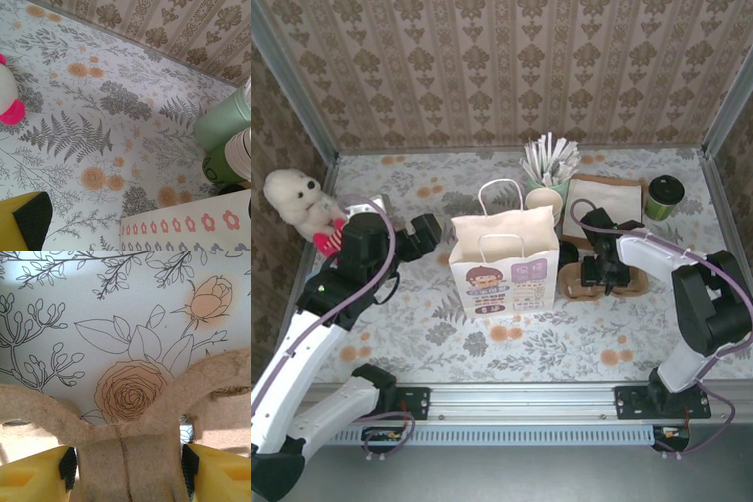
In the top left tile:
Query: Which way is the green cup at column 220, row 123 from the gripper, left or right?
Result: right
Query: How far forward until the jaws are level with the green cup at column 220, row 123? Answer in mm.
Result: 324 mm
